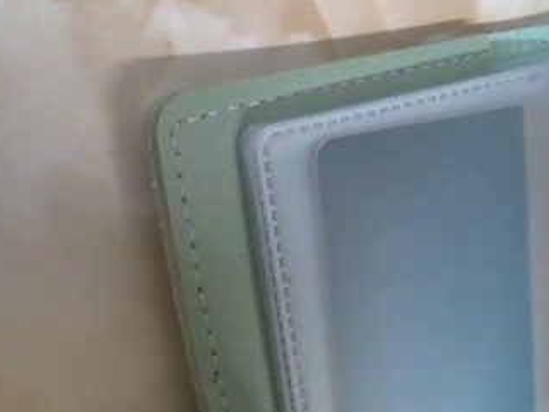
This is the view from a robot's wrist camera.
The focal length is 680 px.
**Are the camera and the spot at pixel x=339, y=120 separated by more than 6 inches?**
no

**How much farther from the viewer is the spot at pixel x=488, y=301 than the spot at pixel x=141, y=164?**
1.0 inches

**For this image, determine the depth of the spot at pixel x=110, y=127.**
3.3 inches

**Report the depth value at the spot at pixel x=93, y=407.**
3.4 inches

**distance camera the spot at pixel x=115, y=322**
3.4 inches

